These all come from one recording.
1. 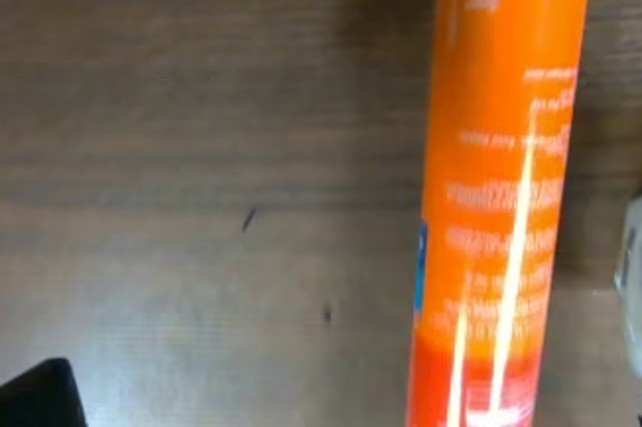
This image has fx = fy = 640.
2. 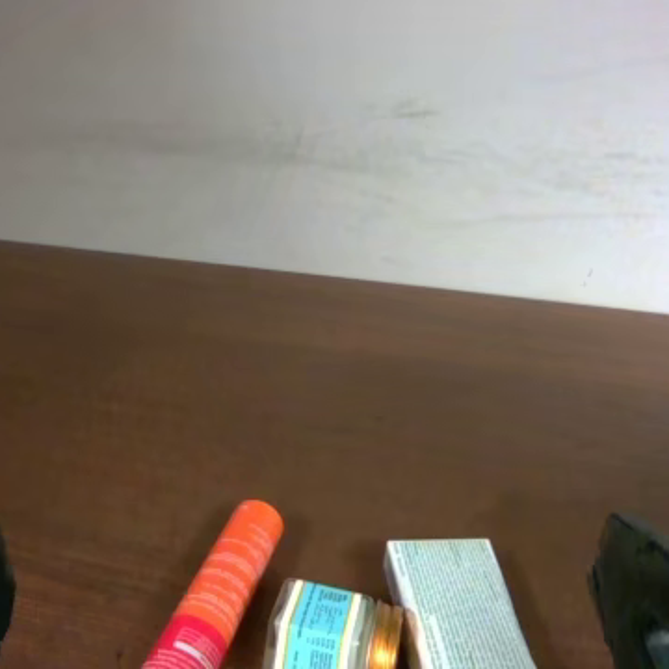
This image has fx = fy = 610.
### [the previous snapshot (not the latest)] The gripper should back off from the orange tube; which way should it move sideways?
left

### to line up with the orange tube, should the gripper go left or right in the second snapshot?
left

